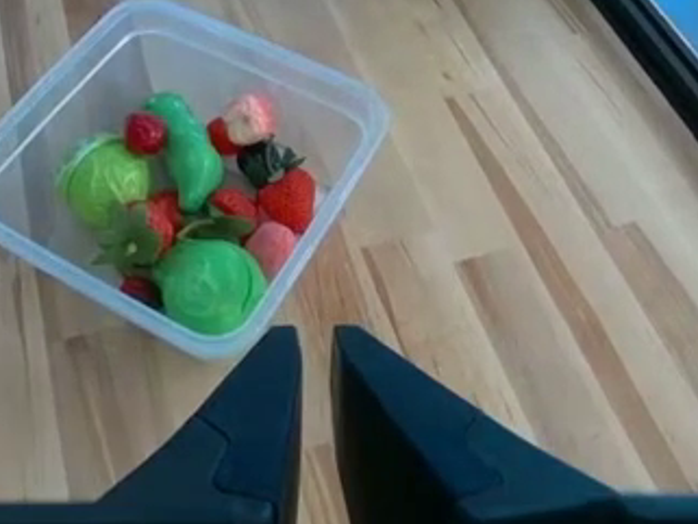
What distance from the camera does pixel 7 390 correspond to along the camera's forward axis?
1.108 feet

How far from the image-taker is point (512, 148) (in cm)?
46.5

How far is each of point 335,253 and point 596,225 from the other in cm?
15.9

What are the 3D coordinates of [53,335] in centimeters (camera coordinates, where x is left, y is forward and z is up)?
(15.5, 35.5, -3.9)

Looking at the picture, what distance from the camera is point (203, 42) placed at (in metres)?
0.397

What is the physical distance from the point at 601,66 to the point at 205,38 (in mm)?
283

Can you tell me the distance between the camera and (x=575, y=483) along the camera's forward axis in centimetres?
6.6

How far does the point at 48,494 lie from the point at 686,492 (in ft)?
1.008

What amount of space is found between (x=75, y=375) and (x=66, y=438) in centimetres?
3.2

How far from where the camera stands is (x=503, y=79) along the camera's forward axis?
497 mm

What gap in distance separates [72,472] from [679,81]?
0.446 m

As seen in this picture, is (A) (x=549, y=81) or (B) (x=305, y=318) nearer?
(B) (x=305, y=318)

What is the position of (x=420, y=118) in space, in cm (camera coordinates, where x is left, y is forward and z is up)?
(-4.5, 46.8, 9.3)

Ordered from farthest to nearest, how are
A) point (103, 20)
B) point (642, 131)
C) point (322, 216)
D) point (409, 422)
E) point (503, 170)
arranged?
point (642, 131), point (503, 170), point (103, 20), point (322, 216), point (409, 422)

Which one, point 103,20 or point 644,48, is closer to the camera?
point 103,20

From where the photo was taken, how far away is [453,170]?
450mm

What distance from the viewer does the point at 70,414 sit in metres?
0.338

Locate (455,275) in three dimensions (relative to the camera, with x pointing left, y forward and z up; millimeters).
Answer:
(-58, 412, -7)

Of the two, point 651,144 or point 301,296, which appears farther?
point 651,144

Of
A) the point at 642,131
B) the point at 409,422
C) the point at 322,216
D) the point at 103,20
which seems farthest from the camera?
the point at 642,131

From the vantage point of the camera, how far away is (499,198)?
1.458ft

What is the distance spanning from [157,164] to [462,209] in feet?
0.597

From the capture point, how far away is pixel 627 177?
46.7 cm
